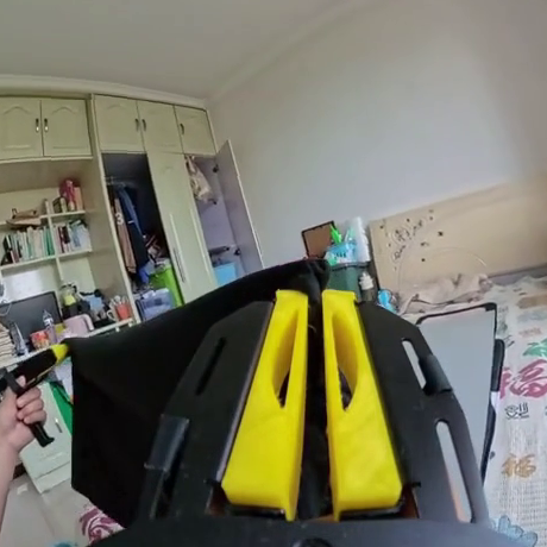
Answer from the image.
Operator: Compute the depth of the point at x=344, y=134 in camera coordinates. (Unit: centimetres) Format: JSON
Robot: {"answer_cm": 308}
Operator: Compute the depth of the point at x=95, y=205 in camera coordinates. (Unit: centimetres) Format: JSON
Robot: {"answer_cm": 320}
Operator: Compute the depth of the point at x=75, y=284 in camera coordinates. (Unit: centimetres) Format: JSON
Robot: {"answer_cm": 331}
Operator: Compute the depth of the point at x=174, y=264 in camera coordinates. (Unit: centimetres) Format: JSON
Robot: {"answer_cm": 345}
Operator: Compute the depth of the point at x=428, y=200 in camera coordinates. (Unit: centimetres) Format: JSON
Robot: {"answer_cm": 265}
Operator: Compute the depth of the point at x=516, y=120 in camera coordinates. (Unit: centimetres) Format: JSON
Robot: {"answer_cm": 206}
